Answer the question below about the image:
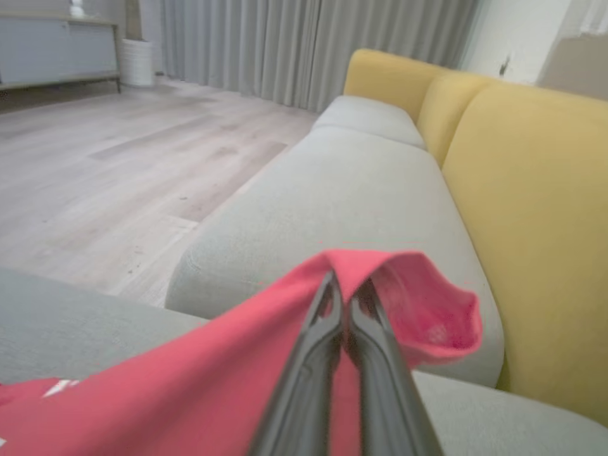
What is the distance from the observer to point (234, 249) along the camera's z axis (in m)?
0.513

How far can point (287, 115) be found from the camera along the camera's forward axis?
9.905 feet

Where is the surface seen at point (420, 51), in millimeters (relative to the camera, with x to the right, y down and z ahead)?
(1118, -1692, 2977)

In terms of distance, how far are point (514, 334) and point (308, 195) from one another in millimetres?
476

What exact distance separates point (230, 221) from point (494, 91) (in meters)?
1.024

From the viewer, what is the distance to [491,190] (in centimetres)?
74.5

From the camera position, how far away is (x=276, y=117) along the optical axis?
2899 millimetres

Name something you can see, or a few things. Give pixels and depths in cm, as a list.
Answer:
- yellow backrest (602, 240): 36.2 cm

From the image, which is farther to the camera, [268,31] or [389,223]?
[268,31]

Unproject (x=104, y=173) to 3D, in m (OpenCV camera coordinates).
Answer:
(-0.855, -0.233, 1.461)

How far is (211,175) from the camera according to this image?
1.603 metres

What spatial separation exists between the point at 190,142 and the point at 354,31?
2.087 metres

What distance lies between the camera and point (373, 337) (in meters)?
0.068

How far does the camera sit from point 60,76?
217.0 centimetres

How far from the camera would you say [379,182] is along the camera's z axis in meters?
0.825

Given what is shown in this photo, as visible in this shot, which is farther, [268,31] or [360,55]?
[268,31]

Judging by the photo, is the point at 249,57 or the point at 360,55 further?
the point at 249,57

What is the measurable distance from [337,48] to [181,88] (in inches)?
61.28
